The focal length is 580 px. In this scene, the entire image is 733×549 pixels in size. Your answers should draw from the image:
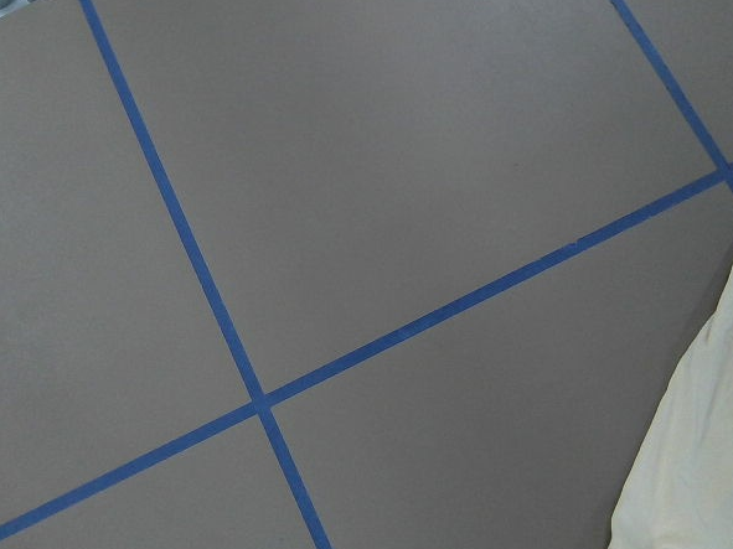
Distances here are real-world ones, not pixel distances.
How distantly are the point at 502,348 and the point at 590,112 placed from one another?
20.4cm

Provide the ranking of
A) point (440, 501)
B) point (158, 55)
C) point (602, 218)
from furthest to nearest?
point (158, 55) > point (602, 218) > point (440, 501)

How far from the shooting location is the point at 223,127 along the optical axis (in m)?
0.475

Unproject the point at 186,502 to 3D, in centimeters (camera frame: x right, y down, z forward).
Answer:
(-13.1, 16.7, 42.3)

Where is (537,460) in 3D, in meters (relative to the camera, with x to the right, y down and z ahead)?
(0.124, 0.135, 0.415)

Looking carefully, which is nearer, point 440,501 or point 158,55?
point 440,501

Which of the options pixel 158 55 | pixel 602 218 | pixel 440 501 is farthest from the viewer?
pixel 158 55

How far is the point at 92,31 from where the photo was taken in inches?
19.57

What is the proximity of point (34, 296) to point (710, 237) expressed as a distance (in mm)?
527

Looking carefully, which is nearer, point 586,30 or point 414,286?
point 414,286

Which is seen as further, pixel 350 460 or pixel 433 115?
pixel 433 115

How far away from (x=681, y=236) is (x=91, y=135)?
0.479 metres

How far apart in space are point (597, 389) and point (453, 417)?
0.353 ft

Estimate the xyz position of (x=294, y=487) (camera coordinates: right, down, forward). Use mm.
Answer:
(-52, 155, 421)

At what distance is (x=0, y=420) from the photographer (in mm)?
442

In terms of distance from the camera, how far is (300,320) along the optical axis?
0.443 meters

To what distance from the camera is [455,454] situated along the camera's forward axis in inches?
16.51

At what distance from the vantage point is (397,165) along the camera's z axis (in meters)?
0.461

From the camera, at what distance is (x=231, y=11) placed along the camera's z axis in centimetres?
49.3

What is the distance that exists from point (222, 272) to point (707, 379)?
368 mm

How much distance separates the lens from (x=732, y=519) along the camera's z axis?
1.291ft

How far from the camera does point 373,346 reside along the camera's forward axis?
0.436 metres

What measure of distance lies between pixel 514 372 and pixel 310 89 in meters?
0.278
